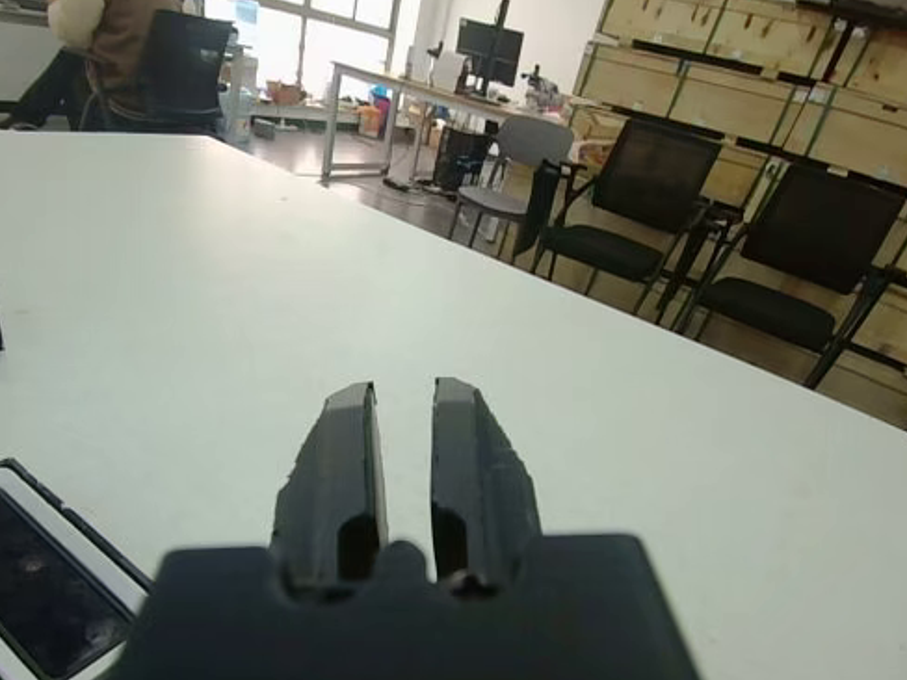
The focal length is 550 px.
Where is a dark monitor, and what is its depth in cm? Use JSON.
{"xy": [474, 43], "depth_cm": 415.5}
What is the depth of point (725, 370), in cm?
51.8
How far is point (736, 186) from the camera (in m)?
2.62
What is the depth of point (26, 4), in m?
2.18
